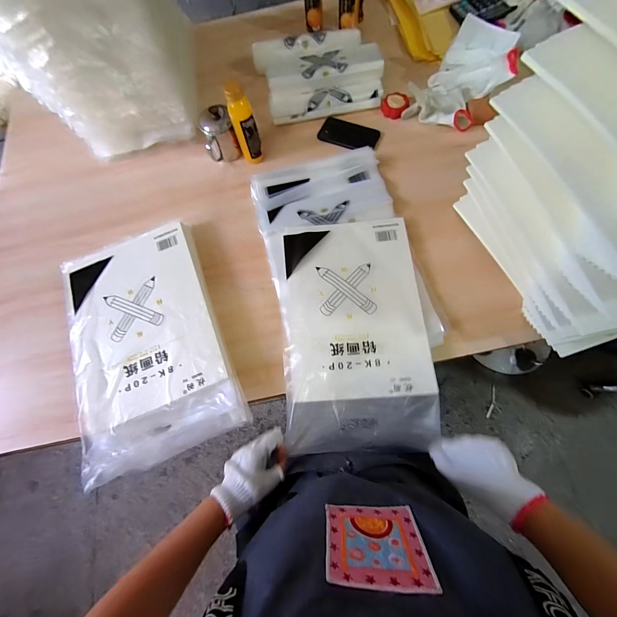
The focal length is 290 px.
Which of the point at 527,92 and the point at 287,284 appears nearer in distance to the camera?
the point at 527,92

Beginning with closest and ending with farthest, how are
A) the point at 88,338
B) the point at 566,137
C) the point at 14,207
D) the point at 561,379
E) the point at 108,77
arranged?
the point at 566,137
the point at 88,338
the point at 108,77
the point at 14,207
the point at 561,379

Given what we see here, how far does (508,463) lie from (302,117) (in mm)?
839

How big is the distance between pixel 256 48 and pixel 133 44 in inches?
13.42

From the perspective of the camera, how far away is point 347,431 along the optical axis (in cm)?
47.7

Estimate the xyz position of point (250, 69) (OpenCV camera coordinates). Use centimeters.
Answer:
(-17.0, -70.1, 85.4)

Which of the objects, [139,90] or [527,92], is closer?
[527,92]

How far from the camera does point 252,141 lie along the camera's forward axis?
0.684 metres

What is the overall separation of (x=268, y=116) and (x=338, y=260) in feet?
1.559

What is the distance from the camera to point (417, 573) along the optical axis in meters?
0.215

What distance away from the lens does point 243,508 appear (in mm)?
408

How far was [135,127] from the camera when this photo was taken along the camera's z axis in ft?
2.458

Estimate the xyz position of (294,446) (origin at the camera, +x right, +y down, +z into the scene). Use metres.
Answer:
(-0.023, 0.227, 0.478)

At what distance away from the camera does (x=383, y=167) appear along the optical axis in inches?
27.59

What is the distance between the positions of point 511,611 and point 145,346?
0.592 m

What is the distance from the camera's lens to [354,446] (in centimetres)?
46.6

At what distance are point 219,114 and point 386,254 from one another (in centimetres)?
50.4

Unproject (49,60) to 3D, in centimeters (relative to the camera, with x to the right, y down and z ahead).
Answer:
(-50.8, -48.6, 57.0)

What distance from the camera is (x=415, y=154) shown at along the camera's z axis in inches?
27.75

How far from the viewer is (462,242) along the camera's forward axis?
2.049ft

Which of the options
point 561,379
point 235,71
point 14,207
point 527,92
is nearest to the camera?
point 527,92

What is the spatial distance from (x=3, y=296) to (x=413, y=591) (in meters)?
0.923

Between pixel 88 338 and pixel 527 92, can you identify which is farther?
pixel 88 338
